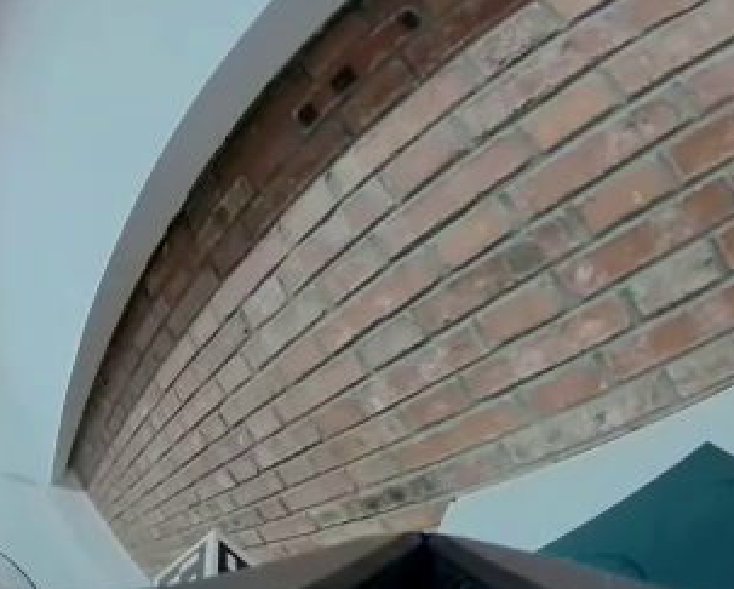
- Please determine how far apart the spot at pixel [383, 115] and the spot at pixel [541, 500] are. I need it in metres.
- Roughly 0.551 m.
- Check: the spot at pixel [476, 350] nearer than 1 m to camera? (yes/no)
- Yes.
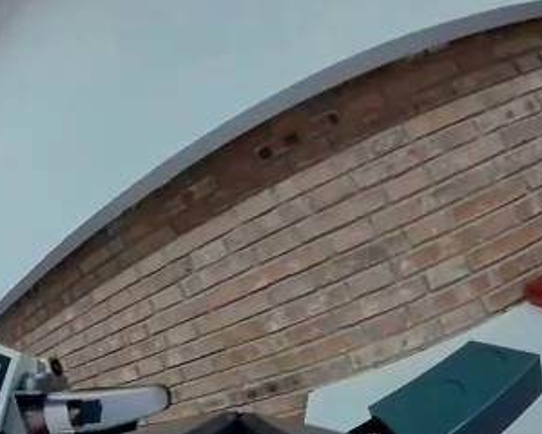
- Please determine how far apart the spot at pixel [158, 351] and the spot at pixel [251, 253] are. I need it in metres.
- Roughly 0.437 m.
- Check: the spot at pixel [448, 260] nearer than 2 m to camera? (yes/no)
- Yes.
